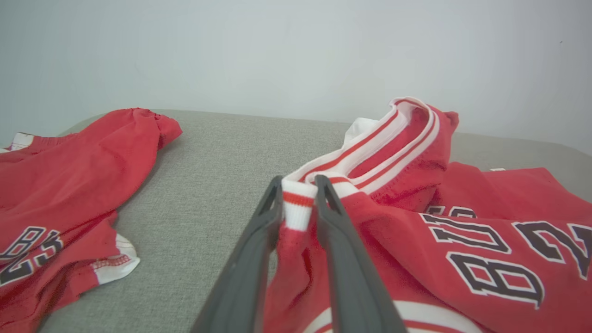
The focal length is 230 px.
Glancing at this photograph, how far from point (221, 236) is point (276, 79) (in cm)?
42.0

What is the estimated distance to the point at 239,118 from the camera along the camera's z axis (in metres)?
0.389

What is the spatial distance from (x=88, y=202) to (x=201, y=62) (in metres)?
0.404

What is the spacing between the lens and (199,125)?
0.345 meters

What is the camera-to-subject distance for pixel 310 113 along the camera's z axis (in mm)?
562

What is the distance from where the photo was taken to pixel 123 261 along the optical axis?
0.163 metres

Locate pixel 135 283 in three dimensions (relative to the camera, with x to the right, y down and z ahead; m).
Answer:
(-0.118, 0.078, 0.159)

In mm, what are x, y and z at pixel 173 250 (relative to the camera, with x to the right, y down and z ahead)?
(-100, 60, 180)

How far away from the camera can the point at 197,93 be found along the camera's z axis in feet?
1.689

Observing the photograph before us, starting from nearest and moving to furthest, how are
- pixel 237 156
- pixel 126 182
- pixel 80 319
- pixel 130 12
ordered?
pixel 80 319 → pixel 126 182 → pixel 237 156 → pixel 130 12

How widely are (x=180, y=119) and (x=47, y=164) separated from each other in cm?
18.2

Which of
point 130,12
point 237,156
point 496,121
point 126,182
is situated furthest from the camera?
point 496,121

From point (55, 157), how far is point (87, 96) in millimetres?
397

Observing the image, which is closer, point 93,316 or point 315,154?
point 93,316

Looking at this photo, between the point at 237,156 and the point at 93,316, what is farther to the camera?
the point at 237,156

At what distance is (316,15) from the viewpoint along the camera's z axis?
440 mm

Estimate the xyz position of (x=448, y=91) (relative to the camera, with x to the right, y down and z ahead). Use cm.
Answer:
(38.2, -21.7, 54.6)

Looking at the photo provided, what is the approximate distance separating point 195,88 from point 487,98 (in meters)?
0.733

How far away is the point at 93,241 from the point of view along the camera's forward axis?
15.1 centimetres

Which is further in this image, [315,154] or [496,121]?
[496,121]

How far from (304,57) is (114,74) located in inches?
16.72

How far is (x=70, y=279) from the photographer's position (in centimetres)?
14.2

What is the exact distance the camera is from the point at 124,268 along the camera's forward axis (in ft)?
0.534
